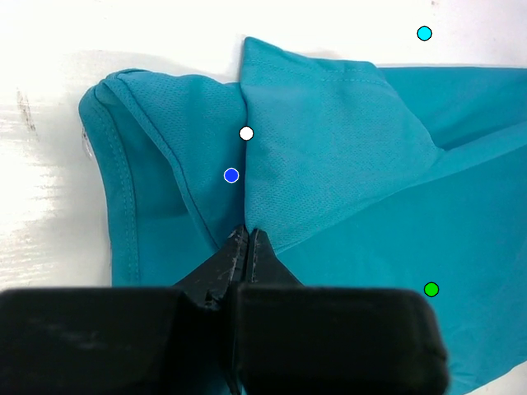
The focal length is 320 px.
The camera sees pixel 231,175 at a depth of 17.1 cm.
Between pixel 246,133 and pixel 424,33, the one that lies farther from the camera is pixel 424,33.
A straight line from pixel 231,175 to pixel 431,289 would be 24.3 cm long.
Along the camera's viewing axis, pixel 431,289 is 30.5 cm out.
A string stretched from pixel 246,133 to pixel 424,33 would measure 20.9 cm.
